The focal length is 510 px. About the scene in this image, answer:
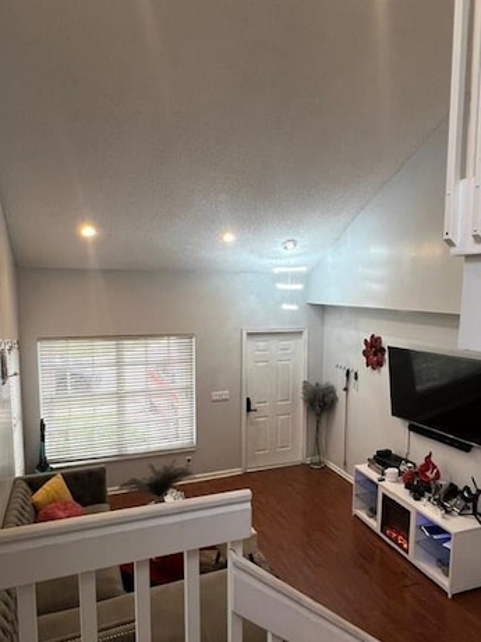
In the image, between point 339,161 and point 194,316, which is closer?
point 339,161

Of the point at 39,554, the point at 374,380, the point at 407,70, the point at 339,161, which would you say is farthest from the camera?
the point at 374,380

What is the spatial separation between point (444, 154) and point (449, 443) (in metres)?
2.51

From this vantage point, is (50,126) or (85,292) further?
(85,292)

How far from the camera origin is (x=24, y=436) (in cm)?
574

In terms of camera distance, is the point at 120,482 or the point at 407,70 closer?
the point at 407,70

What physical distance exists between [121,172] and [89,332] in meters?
2.48

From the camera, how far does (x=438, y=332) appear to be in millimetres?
4701

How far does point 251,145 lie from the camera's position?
3872 mm

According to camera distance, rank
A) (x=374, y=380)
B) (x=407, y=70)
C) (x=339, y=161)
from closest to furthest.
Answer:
(x=407, y=70)
(x=339, y=161)
(x=374, y=380)

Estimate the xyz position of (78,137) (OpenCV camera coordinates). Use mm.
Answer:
(-1066, -1220, 3606)

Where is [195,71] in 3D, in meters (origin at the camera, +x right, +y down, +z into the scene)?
(-0.25, -1.50, 3.20)

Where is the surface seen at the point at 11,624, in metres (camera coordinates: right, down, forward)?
(-1.13, 1.52, 2.58)

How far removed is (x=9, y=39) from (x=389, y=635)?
4.30 metres

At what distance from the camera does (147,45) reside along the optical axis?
300 centimetres

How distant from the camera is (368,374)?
5.94 meters

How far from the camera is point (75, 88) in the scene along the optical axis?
3.22 m

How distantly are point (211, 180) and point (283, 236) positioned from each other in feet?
4.91

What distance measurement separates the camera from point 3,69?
10.1 ft

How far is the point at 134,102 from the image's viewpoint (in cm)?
336

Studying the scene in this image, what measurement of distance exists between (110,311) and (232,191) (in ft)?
7.81

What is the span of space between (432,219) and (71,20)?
2928 mm

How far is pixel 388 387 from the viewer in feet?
18.2
